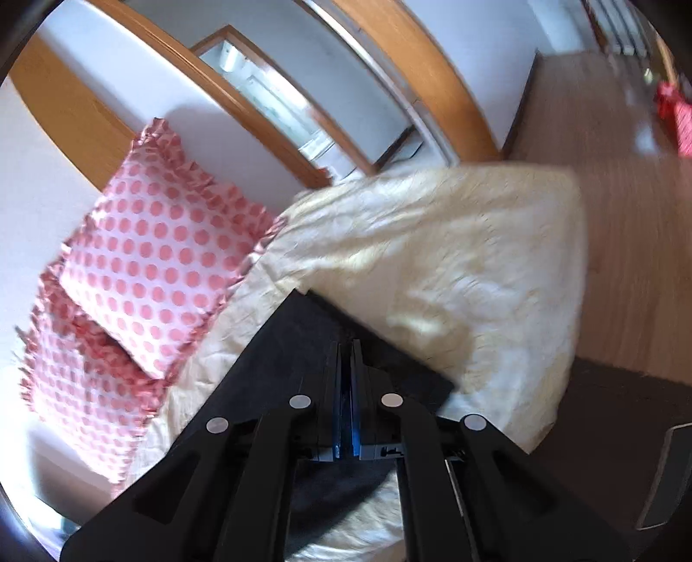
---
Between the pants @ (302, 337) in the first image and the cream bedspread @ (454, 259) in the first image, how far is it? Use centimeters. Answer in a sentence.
The distance is about 13.1 cm.
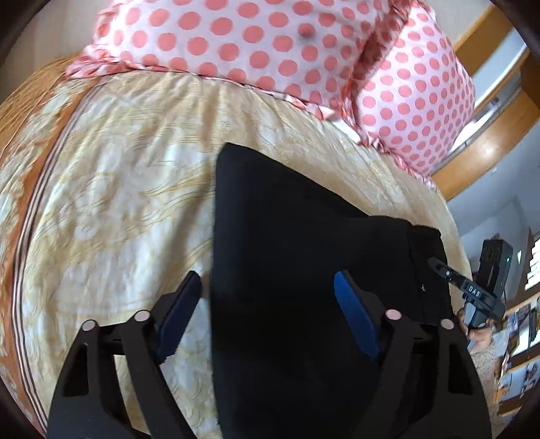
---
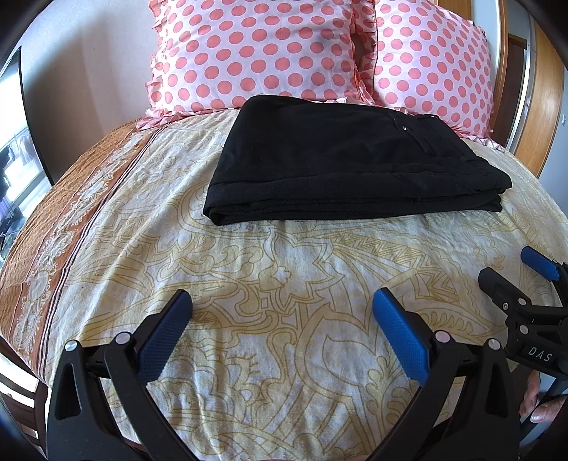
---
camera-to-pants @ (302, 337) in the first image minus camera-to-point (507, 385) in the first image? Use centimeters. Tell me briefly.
11.5 cm, approximately.
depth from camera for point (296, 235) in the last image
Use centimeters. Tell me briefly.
Approximately 15.0 cm.
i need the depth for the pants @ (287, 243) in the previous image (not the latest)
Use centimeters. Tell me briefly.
Around 14.1 cm.
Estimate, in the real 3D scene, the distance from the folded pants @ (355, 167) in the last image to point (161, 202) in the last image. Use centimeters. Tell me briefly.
Somewhere around 17.6 cm.
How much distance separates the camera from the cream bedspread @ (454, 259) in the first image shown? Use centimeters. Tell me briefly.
About 16.0 cm from the camera.
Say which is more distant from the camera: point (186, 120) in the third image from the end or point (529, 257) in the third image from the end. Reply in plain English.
Point (186, 120) in the third image from the end, by depth.
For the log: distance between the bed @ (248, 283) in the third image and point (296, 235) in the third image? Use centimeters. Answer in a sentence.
I get 4.8 cm.
